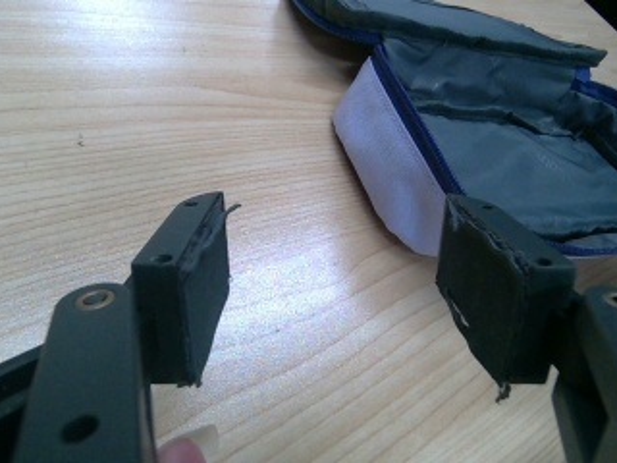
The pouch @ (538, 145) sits 26.5 centimetres from the camera.
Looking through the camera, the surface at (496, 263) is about 8.3 centimetres away.
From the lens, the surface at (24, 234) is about 13.5 centimetres away.
